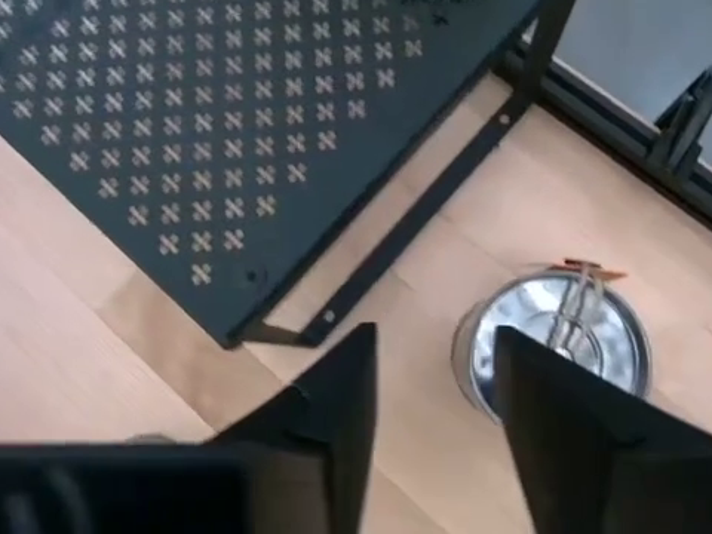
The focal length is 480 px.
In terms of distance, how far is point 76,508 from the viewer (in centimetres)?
3.7

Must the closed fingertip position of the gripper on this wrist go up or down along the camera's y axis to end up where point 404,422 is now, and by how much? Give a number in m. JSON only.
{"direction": "down", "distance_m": 0.074}

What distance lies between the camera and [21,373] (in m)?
0.313

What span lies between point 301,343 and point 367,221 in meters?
0.087

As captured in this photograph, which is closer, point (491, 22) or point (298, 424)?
point (298, 424)

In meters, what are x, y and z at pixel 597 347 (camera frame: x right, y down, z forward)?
(0.103, 0.034, 0.197)

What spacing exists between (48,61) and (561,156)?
27.4cm

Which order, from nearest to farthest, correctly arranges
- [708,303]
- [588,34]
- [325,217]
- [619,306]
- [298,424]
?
[298,424] → [325,217] → [619,306] → [708,303] → [588,34]

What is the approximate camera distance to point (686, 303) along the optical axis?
277mm

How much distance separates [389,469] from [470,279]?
4.84 inches

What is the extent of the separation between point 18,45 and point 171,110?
0.068 m

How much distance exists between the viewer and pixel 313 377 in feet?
0.257

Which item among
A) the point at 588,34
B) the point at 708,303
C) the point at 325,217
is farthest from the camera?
the point at 588,34

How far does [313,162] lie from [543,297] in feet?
0.372

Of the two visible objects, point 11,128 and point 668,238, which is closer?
point 11,128

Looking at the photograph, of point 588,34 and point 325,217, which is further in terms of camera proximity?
point 588,34

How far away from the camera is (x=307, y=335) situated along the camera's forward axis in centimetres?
29.7

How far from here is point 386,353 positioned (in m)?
0.292

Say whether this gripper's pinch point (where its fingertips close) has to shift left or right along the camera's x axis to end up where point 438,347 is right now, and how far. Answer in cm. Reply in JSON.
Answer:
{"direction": "right", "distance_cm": 3.1}

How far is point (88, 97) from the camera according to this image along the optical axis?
18.7 centimetres

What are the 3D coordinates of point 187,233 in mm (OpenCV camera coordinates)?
(-58, -12, 173)

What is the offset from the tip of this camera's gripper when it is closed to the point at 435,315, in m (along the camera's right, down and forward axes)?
(0.029, 0.011, 0.185)

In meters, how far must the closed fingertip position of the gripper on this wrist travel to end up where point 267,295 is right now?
0.076

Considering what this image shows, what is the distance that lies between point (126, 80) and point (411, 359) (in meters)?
0.202

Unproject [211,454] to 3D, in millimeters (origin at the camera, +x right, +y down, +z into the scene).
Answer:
(-10, 14, 36)

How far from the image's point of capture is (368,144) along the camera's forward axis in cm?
17.1

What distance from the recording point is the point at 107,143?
0.600 ft
